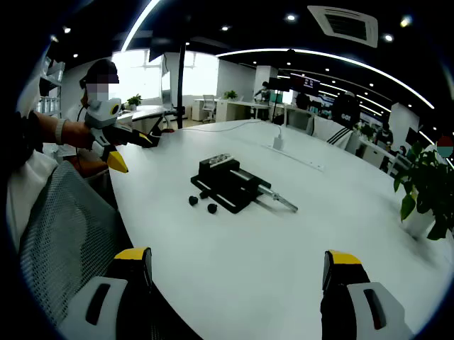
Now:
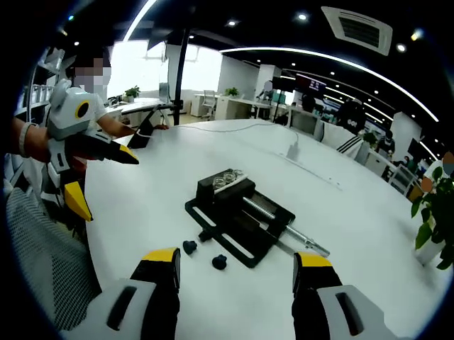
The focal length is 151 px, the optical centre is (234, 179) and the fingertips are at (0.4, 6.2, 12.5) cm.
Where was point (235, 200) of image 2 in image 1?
[225, 172]
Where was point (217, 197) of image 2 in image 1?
[212, 169]
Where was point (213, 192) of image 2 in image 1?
[209, 167]
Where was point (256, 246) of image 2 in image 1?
[238, 199]
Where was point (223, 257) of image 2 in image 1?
[215, 205]
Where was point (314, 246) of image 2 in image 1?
[281, 199]
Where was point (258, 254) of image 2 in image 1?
[239, 205]
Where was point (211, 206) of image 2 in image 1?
[208, 177]
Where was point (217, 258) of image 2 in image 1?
[210, 205]
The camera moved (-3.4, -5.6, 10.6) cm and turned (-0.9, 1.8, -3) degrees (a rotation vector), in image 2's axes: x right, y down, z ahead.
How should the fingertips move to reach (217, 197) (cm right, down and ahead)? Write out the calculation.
In image 1: (212, 169)
Lens distortion: small
With the camera's turn undone = (212, 169) rotated by (0.9, -1.8, 3) degrees = (208, 165)
Shift in y = 165 − 197 = -32 px
Pixels from centre = 165 − 179 = -14 px
Depth = (focal length × move down − pixels from centre × move ahead) ÷ shift = (151 × (-5.6) − (-14) × 10.6) ÷ (-32) = (-845.6 − (-148.4)) ÷ (-32) = -697.2 ÷ (-32) = 21.8 cm
Right of the camera = (x − centre x) × depth ÷ focal length = (217 − 234) × 21.8 ÷ 151 = -2.5 cm
Down from the camera = (y − centre y) × depth ÷ focal length = (197 − 179) × 21.8 ÷ 151 = 2.6 cm
Offset = (right, down, depth) − fingertips = (-2.5, 2.6, 21.8) − (0.4, 6.2, 12.5) = (-2.9, -3.6, 9.3) cm
Is that point where the fingertips would close? no
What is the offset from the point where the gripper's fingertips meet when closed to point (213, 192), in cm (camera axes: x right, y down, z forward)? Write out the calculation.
In image 1: (209, 167)
Lens distortion: small
With the camera's turn undone = (209, 167) rotated by (0.9, -1.8, 3) degrees = (205, 163)
Shift in y = 163 − 192 = -29 px
Pixels from centre = 163 − 179 = -16 px
Depth = (focal length × move down − pixels from centre × move ahead) ÷ shift = (151 × (-5.6) − (-16) × 10.6) ÷ (-29) = (-845.6 − (-169.6)) ÷ (-29) = -676 ÷ (-29) = 23.3 cm
Right of the camera = (x − centre x) × depth ÷ focal length = (213 − 234) × 23.3 ÷ 151 = -3.2 cm
Down from the camera = (y − centre y) × depth ÷ focal length = (192 − 179) × 23.3 ÷ 151 = 2.0 cm
Offset = (right, down, depth) − fingertips = (-3.2, 2.0, 23.3) − (0.4, 6.2, 12.5) = (-3.6, -4.2, 10.8) cm
Is that point where the fingertips would close? no
